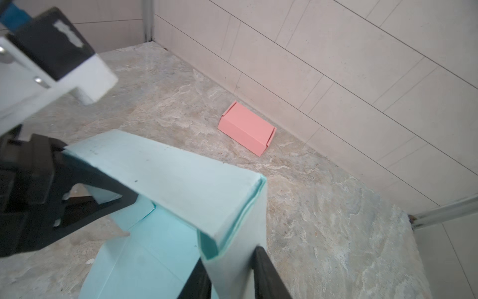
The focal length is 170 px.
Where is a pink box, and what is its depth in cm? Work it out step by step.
Location: (243, 126)
Edge pixels: (224, 112), (269, 143)
Apparent size = √((269 - 224)² + (143 - 112)²) = 55 px
True size ≈ 15.5 cm
Depth = focal length · true size / apparent size = 170 · 15.5 / 55 = 47.9 cm
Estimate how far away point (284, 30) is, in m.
0.489
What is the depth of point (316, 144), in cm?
63.2
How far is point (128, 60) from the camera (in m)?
0.534
